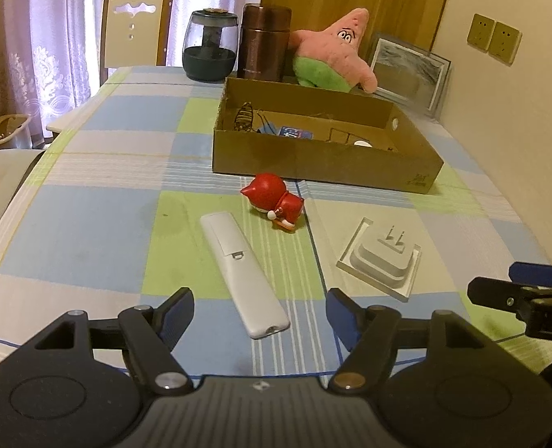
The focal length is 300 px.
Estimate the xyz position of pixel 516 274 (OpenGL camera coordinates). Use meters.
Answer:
(0.211, -0.045, -0.203)

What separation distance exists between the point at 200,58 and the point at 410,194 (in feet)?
1.669

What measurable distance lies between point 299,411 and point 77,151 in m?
0.462

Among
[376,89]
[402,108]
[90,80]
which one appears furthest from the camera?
[90,80]

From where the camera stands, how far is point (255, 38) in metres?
0.571

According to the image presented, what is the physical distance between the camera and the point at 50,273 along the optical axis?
0.238 meters

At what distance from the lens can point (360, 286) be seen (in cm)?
30.2

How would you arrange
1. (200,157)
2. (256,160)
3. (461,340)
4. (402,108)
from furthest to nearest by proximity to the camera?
(402,108) → (200,157) → (256,160) → (461,340)

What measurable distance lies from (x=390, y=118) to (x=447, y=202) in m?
0.216

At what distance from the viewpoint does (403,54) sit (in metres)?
0.654

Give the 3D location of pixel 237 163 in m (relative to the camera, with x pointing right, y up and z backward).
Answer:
(-0.049, 0.078, -0.384)

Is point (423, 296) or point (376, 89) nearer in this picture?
point (423, 296)

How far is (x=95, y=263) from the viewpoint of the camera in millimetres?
260

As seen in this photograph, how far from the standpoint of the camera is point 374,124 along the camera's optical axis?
58.0 centimetres

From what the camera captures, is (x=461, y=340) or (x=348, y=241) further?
(x=348, y=241)

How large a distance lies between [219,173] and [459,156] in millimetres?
538

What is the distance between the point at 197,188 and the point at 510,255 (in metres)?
0.483

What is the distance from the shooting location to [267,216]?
0.355 metres

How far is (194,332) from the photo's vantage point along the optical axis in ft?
0.779

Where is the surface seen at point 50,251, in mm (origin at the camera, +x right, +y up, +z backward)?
(-234, -30, -254)

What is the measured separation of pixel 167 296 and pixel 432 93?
0.767m

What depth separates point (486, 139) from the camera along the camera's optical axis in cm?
55.5

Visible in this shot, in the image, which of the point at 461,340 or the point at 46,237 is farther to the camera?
the point at 46,237
